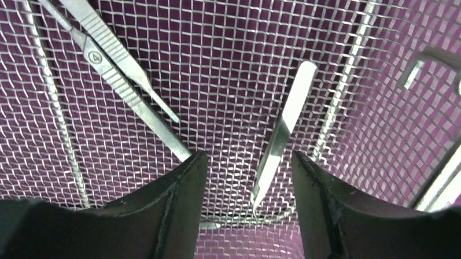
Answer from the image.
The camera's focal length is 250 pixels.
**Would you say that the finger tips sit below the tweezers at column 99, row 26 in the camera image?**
yes

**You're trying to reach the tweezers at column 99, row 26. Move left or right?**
left

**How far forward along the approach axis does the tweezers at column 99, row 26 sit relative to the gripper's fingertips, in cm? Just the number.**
2.3

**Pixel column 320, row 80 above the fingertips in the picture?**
yes

